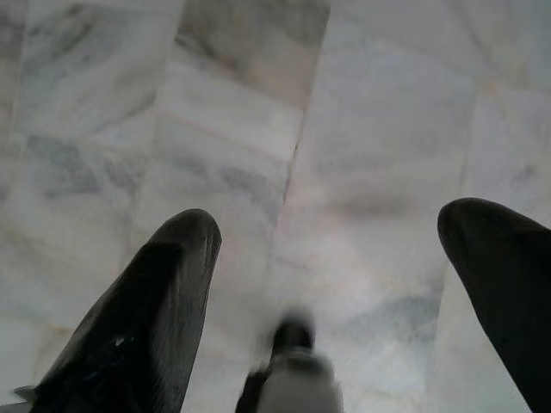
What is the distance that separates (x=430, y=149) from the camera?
0.68 m

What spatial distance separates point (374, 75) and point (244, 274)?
480 millimetres

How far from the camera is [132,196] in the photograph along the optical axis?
68.6cm

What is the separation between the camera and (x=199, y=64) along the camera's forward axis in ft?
2.40

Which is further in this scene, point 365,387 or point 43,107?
point 43,107

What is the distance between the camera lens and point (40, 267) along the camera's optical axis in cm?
67.4

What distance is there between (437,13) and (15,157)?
96.6 cm

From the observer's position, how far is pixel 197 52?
0.74m

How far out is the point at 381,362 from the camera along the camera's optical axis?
62.3 cm

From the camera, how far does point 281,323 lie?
0.64 meters

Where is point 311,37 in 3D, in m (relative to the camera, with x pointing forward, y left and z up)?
(0.727, -0.073, 0.349)

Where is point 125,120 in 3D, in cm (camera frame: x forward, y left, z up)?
(72.1, 31.5, 17.2)

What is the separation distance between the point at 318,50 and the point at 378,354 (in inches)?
23.94

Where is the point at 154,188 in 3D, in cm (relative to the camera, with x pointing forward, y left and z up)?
(68.7, 24.2, 3.1)

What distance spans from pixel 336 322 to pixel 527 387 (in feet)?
1.94

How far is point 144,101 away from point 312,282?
1.656ft

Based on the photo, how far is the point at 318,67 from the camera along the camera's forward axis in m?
0.71

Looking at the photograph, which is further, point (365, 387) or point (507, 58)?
point (507, 58)

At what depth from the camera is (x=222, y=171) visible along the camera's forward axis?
68.5cm

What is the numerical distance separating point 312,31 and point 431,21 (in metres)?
0.27
